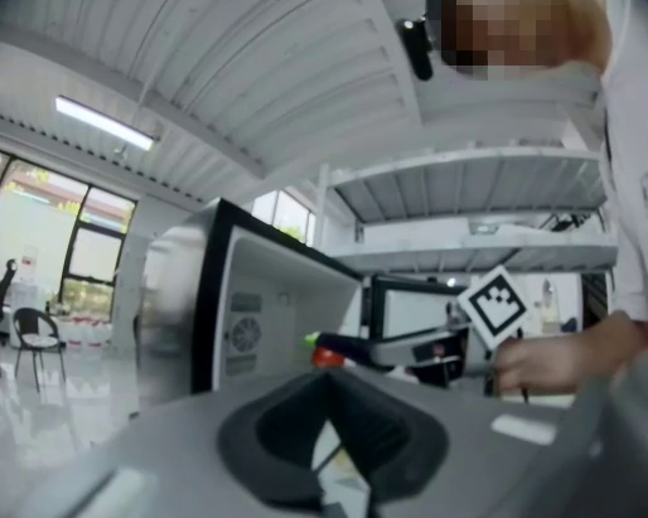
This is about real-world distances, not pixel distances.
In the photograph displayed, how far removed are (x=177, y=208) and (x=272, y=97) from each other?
9.106ft

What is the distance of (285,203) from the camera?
17.381 ft

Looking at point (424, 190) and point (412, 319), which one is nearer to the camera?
point (412, 319)

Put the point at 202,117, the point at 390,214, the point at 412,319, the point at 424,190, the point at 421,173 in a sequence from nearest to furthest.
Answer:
1. the point at 412,319
2. the point at 421,173
3. the point at 424,190
4. the point at 390,214
5. the point at 202,117

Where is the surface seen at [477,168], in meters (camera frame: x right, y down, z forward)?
(0.755, -0.463, 0.753)

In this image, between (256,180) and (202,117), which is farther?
(256,180)

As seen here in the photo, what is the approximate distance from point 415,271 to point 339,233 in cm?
403.9

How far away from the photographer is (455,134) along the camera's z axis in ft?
4.30

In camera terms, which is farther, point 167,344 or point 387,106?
point 387,106

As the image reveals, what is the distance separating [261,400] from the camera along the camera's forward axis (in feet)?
0.20

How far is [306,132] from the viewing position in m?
1.85

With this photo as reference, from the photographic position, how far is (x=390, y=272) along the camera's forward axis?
1.37 metres

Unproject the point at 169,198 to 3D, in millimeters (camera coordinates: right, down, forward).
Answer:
(-2766, -1130, 2823)

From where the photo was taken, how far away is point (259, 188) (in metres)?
2.55

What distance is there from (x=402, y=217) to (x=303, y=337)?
1223mm

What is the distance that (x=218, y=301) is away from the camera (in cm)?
16.3

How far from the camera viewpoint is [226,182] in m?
2.76

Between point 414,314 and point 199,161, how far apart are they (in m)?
3.08

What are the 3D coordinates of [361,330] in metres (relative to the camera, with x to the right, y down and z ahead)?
(0.094, 0.181, 0.455)

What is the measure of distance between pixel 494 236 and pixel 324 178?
89.7 centimetres

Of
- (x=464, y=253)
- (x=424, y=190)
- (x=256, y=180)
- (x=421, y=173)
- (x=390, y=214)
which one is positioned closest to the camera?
(x=464, y=253)

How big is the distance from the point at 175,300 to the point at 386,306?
17.14 inches

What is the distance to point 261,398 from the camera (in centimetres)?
6.2
